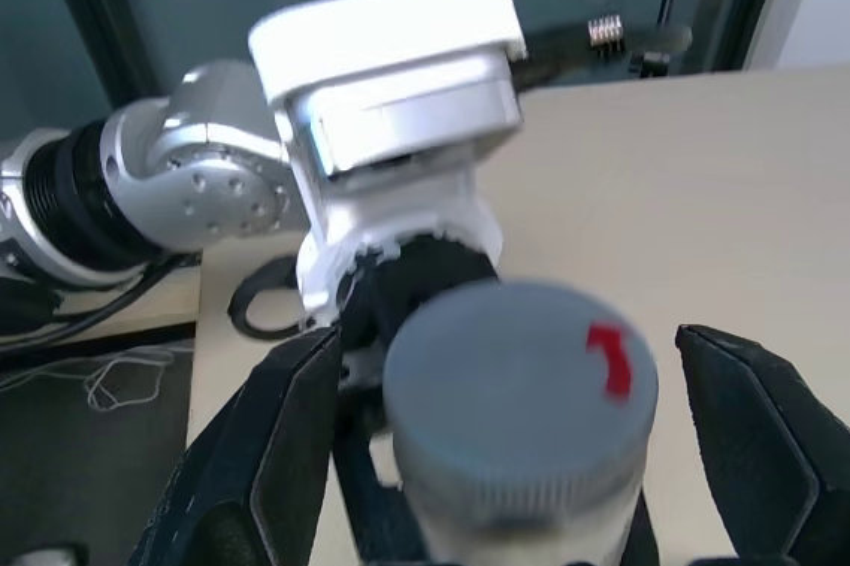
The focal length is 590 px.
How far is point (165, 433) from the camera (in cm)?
109.4
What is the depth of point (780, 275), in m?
0.481
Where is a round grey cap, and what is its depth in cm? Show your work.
Position in the image: (520, 387)
Opposite edges: (384, 401), (655, 401)
Apparent size = 655 - 384 = 271 px
Actual size: about 4.8 cm
Depth = focal length * actual size / apparent size = 590 * 4.8 / 271 = 10.5 cm
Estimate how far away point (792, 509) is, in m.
0.081
